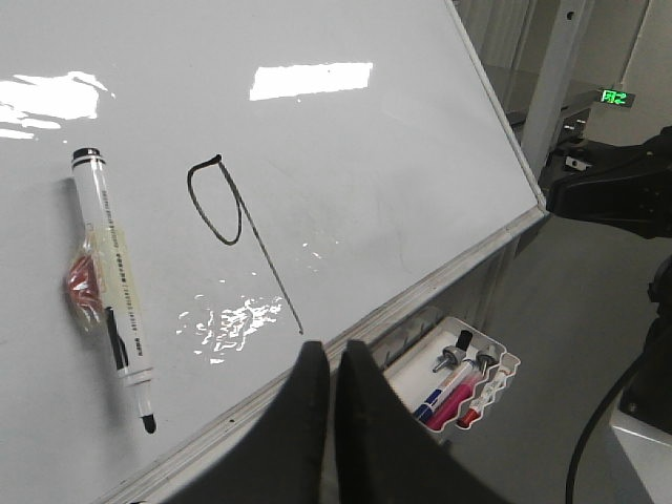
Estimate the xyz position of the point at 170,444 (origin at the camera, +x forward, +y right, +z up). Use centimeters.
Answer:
(26.4, -8.4, -10.8)

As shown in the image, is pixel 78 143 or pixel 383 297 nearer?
pixel 78 143

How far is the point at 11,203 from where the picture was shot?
0.24 m

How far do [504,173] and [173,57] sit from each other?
1.516 ft

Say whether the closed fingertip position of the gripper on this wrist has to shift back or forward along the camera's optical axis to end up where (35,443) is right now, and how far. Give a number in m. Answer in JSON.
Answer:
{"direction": "forward", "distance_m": 0.108}

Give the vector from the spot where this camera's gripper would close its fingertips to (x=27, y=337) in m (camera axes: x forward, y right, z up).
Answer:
(0.117, -0.137, -0.014)

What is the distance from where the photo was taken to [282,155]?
38.5 centimetres

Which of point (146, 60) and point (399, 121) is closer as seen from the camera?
point (146, 60)

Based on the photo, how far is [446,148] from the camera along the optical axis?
0.58m

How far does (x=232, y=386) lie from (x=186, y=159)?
141mm

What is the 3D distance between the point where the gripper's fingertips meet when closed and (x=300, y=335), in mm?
232

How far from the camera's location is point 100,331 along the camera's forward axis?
0.833 ft

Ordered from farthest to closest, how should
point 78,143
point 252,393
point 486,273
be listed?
point 486,273
point 252,393
point 78,143

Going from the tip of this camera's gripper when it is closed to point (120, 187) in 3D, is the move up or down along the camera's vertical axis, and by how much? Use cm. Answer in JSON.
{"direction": "up", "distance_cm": 5.7}

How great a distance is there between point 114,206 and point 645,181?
1.066 feet

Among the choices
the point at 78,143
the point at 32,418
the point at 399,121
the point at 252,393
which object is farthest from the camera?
the point at 399,121

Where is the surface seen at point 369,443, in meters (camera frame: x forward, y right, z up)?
(0.075, 0.005, -0.031)

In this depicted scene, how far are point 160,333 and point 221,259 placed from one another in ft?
0.20

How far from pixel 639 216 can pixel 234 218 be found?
27.0 cm

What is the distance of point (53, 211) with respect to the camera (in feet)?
0.84

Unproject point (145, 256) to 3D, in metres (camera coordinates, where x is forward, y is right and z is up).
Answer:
(0.285, -0.105, -0.014)

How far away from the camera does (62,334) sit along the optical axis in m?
0.24

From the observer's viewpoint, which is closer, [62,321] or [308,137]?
[62,321]

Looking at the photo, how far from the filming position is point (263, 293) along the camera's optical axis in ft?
1.09

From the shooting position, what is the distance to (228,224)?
12.99 inches

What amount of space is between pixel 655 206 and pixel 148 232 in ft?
1.05

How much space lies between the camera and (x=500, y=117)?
2.397 ft
